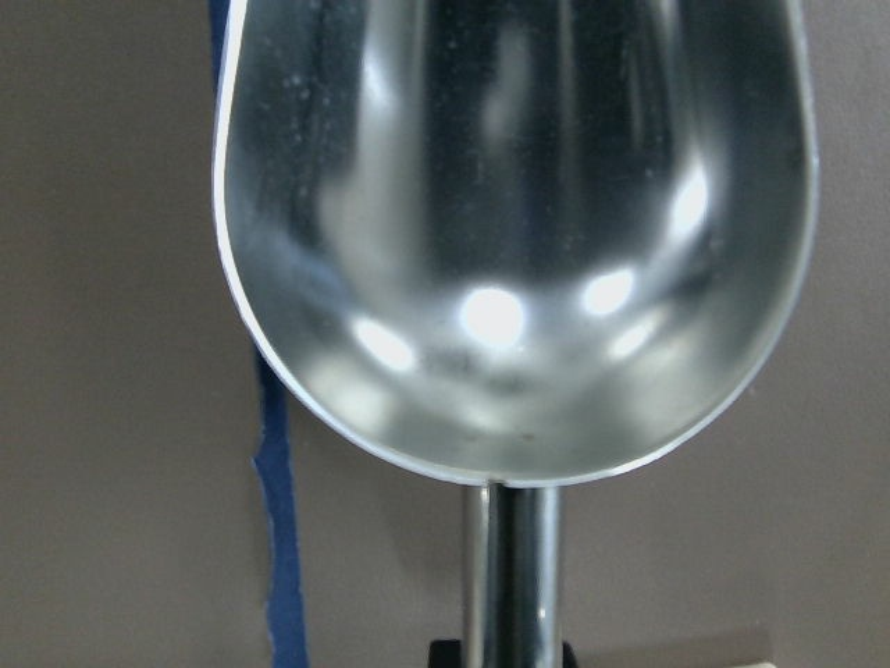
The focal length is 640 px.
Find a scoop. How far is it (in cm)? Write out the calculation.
Location: (515, 223)
Endpoints: (252, 334), (779, 334)
Size in the image = 779 - 252 = 527 px
Real size ≈ 10.1 cm
Depth = focal length × real size / size in the image = 640 × 10.1 / 527 = 12.3 cm
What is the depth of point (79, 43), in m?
0.134
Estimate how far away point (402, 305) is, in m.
0.127
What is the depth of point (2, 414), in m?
0.154
